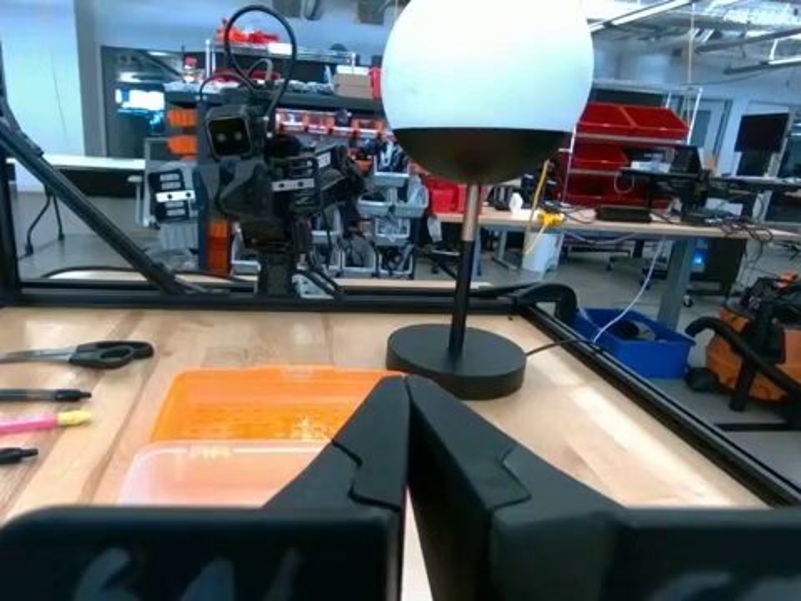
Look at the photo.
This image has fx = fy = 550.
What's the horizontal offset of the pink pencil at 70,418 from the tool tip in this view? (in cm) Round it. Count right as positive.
-24
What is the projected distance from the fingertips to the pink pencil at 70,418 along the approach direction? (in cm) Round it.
28
